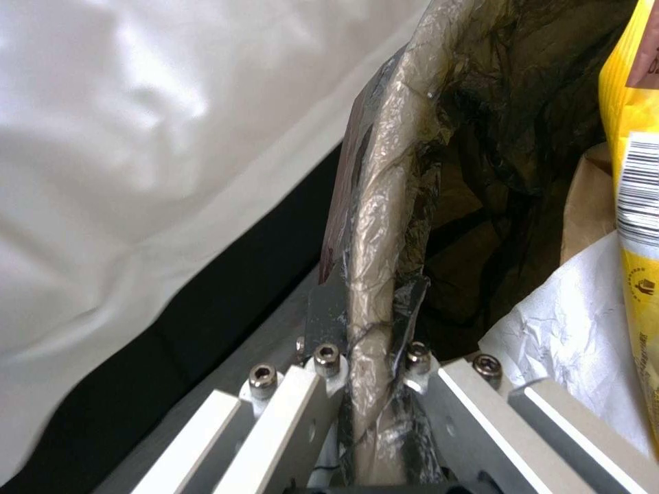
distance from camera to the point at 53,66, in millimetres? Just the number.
231
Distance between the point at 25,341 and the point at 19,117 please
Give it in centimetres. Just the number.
13.2
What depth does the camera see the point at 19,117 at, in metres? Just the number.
0.231
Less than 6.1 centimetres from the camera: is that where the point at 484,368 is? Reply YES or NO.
NO
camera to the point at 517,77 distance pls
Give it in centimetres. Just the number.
15.9
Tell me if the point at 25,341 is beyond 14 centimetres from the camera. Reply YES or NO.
YES
